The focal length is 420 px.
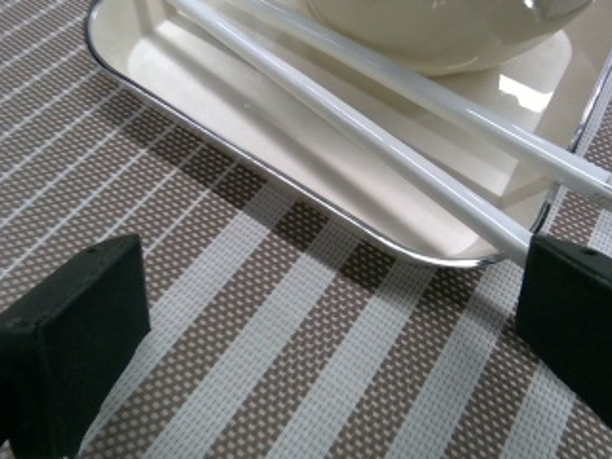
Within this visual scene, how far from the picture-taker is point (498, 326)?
113mm

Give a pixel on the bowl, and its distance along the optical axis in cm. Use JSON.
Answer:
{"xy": [423, 29], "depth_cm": 11.0}

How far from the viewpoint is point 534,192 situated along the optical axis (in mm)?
119

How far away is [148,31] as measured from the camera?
147mm

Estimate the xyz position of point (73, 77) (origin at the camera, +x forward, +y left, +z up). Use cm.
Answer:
(13.9, 8.0, 5.2)

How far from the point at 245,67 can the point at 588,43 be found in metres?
0.128

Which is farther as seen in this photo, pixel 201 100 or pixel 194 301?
pixel 201 100

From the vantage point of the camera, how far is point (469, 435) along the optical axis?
0.100 m

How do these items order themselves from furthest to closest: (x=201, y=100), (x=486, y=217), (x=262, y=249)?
(x=201, y=100)
(x=262, y=249)
(x=486, y=217)

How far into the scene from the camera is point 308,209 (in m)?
0.124

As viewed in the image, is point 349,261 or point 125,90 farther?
point 125,90

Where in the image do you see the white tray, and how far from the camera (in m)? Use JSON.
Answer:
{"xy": [272, 173], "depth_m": 0.108}

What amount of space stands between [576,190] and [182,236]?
0.103 metres

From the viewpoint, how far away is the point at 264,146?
131 millimetres

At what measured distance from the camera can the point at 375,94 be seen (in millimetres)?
145

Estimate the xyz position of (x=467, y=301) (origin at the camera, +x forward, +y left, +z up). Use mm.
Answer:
(115, -44, -20)

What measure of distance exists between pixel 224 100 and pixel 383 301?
0.083 m

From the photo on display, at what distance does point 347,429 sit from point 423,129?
3.77 inches

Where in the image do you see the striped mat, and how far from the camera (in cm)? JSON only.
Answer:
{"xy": [81, 144], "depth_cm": 12.7}

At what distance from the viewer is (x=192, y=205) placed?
0.121m
